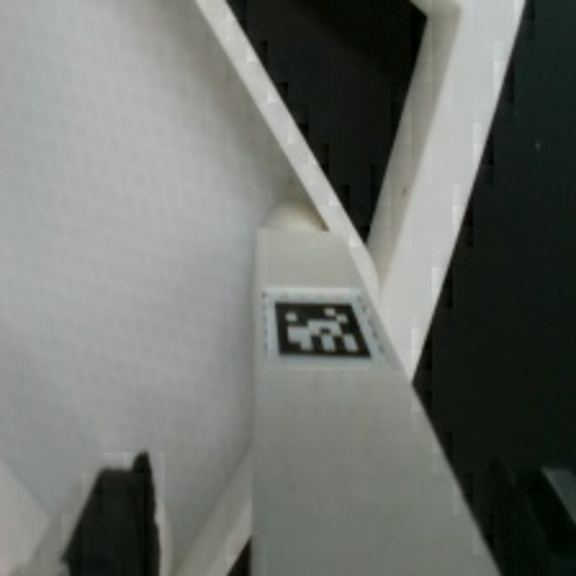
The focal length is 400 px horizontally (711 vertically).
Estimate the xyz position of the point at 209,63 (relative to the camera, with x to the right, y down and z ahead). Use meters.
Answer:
(-0.032, -0.048, 0.158)

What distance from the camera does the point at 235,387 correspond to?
18.3 centimetres

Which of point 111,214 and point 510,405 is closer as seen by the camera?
point 111,214

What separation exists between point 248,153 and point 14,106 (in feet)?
0.293

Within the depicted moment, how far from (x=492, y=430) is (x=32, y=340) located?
0.694 ft

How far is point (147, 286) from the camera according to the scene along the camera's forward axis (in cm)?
17.1

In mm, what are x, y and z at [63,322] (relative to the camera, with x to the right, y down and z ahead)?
(-96, 9, 171)

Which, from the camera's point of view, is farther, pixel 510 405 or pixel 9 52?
pixel 510 405

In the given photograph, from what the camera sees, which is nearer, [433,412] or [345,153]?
[345,153]

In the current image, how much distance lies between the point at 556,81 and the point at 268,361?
0.161 m

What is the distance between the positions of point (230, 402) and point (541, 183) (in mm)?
150

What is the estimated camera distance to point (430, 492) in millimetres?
61

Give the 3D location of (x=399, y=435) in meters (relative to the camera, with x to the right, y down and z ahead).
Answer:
(0.018, 0.015, 0.069)

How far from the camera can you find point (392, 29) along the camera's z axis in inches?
6.51

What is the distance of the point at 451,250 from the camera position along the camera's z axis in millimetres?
152

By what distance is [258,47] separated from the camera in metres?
0.162

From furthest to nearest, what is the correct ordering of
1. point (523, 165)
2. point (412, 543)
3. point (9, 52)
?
point (523, 165) > point (9, 52) > point (412, 543)

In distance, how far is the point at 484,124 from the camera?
14.4 centimetres

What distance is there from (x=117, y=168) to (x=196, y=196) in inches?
1.23

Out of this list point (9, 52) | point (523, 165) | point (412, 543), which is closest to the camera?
point (412, 543)

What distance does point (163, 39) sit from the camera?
0.155m

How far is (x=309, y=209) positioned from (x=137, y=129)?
0.070 meters

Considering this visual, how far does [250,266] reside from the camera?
0.173 metres
